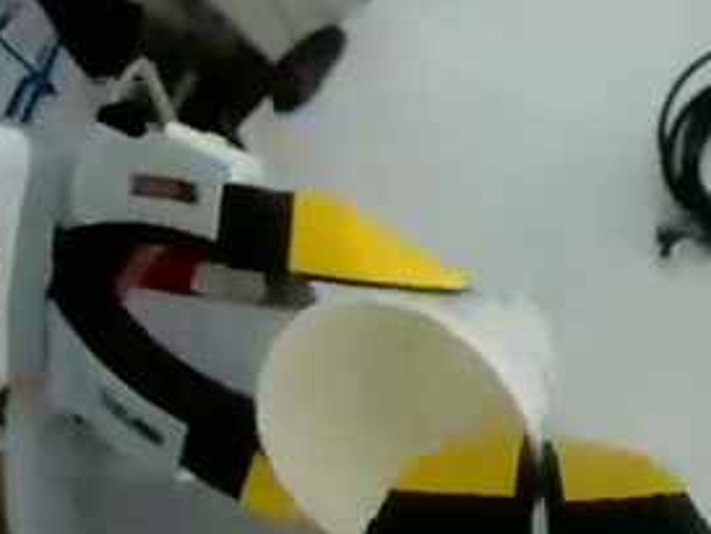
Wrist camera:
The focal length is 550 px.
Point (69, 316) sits 6 in from the camera.
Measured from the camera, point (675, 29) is 11 in away.
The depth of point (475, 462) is 4 in.
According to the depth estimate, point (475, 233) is 12 in from the camera.
